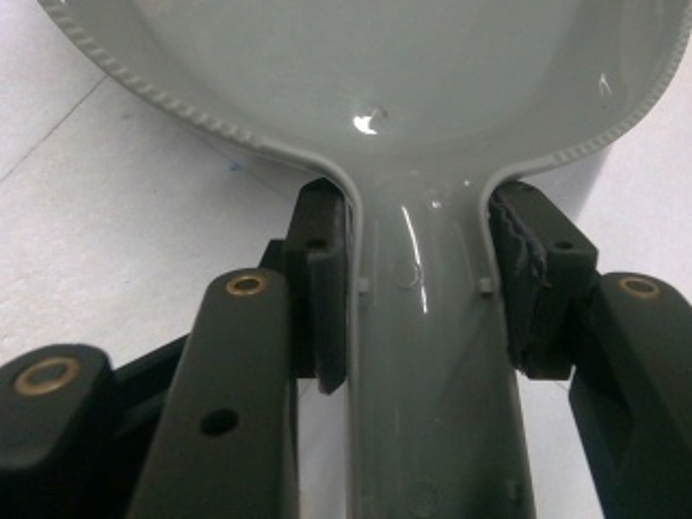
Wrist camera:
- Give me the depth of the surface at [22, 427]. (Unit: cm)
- It's about 5.3 cm away.
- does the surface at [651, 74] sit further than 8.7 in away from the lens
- no
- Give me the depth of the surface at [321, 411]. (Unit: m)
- About 0.121 m.
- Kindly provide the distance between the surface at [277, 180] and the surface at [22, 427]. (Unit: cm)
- Looks like 9.2 cm.
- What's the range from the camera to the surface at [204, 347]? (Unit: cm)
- 6.6 cm.
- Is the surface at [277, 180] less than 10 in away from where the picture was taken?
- yes
